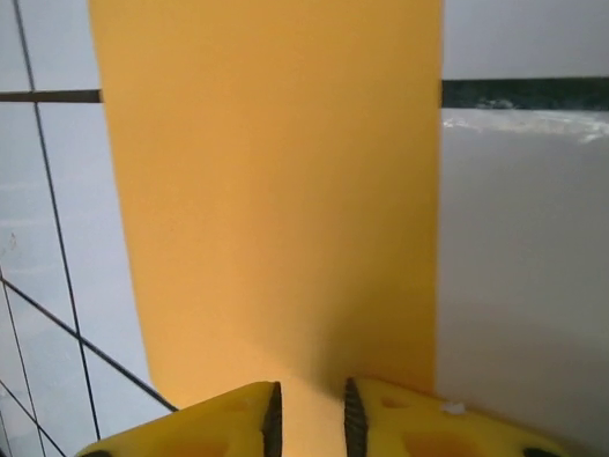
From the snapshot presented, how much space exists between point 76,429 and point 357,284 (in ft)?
0.709

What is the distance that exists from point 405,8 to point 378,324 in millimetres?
54

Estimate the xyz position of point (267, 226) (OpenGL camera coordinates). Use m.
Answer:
(-0.008, 0.000, -0.099)

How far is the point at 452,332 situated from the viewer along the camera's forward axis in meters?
0.076

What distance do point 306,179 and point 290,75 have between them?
20 mm

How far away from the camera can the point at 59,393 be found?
0.238m

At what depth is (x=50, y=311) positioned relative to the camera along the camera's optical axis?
0.215 meters

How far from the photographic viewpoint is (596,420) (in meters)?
0.064

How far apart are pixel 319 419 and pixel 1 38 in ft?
0.592

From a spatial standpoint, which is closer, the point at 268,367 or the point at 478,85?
the point at 478,85

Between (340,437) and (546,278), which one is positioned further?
(340,437)

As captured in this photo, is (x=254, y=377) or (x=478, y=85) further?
(x=254, y=377)

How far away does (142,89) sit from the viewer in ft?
0.389

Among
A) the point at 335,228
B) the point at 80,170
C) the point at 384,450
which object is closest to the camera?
the point at 384,450

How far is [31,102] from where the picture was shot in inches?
6.67

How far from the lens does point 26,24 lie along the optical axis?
15.7 centimetres

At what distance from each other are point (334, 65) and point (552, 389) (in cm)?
6.2

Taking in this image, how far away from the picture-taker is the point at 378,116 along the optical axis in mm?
75

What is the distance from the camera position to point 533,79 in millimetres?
59

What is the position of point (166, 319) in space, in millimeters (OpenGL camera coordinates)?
(-42, -28, -140)

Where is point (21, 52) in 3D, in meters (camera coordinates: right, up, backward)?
(-0.102, 0.063, -0.164)

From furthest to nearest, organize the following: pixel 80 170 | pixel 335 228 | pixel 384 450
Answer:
pixel 80 170
pixel 335 228
pixel 384 450
